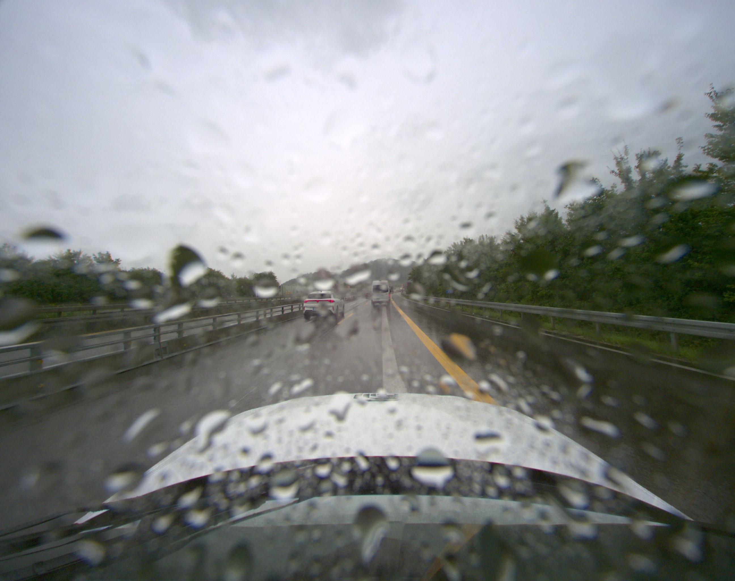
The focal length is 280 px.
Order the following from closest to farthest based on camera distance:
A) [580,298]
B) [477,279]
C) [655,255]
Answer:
[655,255] < [580,298] < [477,279]

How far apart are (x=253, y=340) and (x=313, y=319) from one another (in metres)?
4.03

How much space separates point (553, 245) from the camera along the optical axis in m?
15.7

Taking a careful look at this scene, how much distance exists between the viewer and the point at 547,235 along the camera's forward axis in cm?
1622

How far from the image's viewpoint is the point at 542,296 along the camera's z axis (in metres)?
18.5

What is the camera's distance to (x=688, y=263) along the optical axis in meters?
8.75

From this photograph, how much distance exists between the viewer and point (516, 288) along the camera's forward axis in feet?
63.4

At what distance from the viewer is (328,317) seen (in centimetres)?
1417

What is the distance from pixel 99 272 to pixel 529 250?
174 ft

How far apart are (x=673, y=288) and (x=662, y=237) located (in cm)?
190

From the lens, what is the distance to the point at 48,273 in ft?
107

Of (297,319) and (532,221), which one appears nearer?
(297,319)

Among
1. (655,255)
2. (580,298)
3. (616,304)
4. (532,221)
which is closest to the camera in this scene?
(655,255)

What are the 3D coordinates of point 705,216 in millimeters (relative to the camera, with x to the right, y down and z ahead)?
(11633, -2507, 9595)

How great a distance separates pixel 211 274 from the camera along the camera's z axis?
2440 inches

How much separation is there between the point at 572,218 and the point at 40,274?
51806 millimetres

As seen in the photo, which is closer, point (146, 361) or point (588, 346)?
point (146, 361)

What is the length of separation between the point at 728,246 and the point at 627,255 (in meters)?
2.67

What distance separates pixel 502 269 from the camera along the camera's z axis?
66.8ft

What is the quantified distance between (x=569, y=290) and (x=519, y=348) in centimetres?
959

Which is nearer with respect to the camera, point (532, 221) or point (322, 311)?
point (322, 311)

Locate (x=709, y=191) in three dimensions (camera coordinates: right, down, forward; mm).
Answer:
(10793, -3089, 8812)

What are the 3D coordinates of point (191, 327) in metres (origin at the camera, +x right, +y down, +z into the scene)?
(-5.10, 1.08, 7.76)
